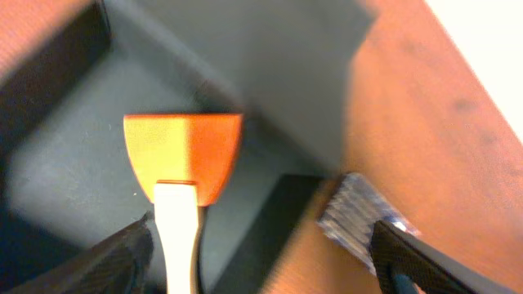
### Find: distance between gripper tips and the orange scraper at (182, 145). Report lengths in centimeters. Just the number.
13.9

